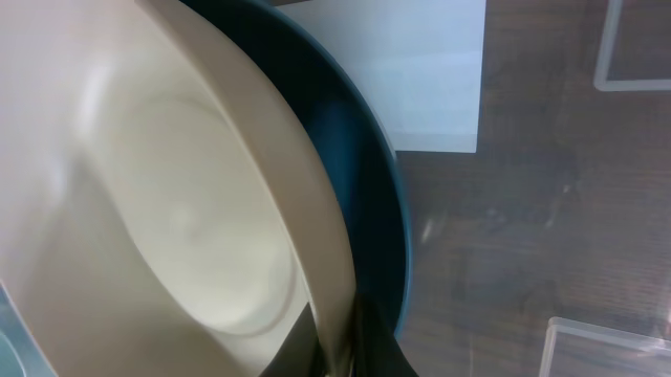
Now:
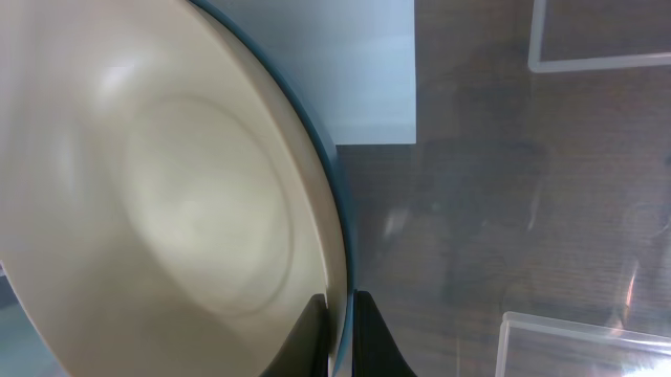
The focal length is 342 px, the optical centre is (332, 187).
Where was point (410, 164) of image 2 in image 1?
[466, 172]
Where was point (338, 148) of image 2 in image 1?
[398, 153]
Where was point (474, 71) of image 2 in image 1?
[537, 87]
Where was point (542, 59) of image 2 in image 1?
[609, 78]
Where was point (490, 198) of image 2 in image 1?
[544, 207]
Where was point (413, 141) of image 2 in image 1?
[473, 151]
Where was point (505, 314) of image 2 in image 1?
[552, 319]
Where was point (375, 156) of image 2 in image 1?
[433, 162]
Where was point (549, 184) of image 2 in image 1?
[605, 197]
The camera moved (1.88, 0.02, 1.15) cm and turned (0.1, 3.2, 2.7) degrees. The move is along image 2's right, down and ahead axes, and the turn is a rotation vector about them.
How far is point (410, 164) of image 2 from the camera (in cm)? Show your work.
Same point in image 1: (466, 172)
Lens distortion: small
Corrected for the turn = (466, 172) rotated by (-0.1, -3.2, -2.7) degrees = (444, 167)
Disparity in x = 444 - 410 = 34 px
Pixels from centre = 444 - 332 = 112 px
Depth = (focal length × move right - pixels from centre × move ahead) / disparity = (342 × 1.88 - 112 × 1.15) / 34 = (642.96 - 128.8) / 34 = 514.16 / 34 = 15.1 cm
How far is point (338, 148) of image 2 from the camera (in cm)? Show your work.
Same point in image 1: (398, 153)
Lens distortion: small
Corrected for the turn = (398, 153) rotated by (-0.1, -3.2, -2.7) degrees = (377, 151)
Disparity in x = 377 - 338 = 39 px
Pixels from centre = 377 - 332 = 45 px
Depth = (focal length × move right - pixels from centre × move ahead) / disparity = (342 × 1.88 - 45 × 1.15) / 39 = (642.96 - 51.75) / 39 = 591.21 / 39 = 15.2 cm
